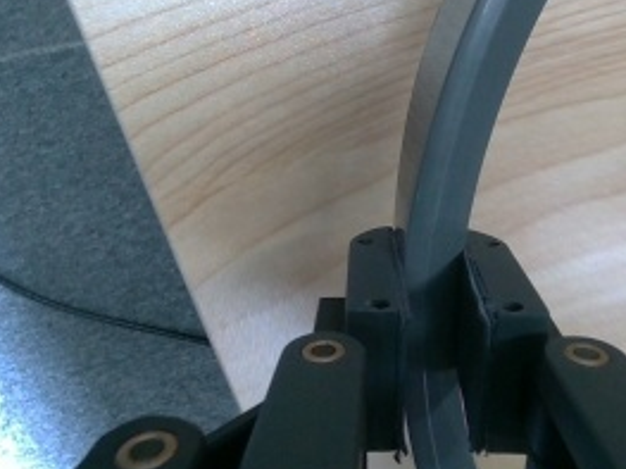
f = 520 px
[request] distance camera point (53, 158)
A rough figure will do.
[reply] Depth: 76cm.
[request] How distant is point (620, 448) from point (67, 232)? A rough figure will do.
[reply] It's about 83cm.
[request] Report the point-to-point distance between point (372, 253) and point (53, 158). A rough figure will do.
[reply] I get 76cm.
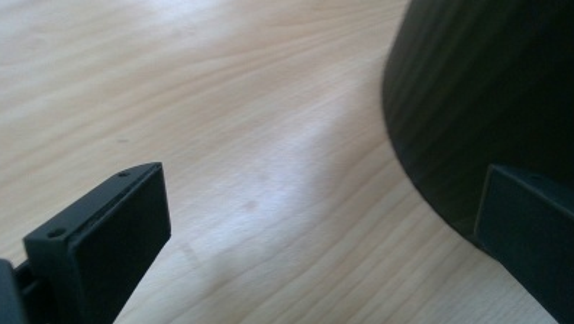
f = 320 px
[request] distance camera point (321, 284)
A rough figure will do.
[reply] Depth: 14cm.
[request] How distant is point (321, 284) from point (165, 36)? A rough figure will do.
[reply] It's about 17cm.
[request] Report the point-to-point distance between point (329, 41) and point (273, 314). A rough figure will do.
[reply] I get 16cm.
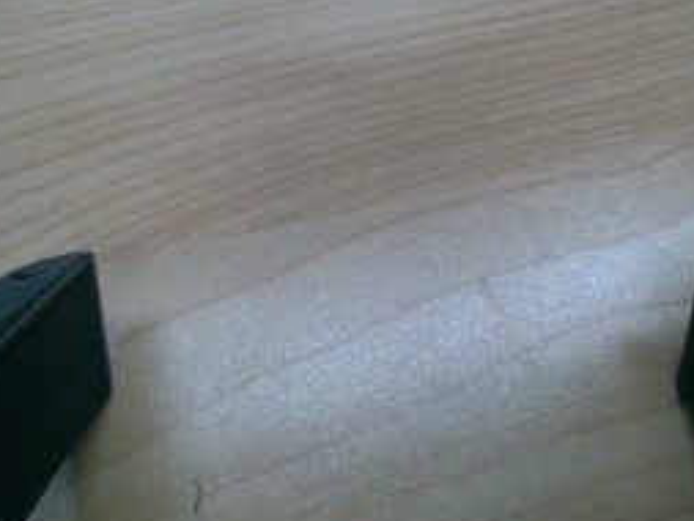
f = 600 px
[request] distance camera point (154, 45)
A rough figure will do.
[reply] Depth: 13cm.
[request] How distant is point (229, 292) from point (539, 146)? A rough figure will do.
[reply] It's about 7cm.
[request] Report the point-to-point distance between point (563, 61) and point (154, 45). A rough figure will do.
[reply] I get 9cm.
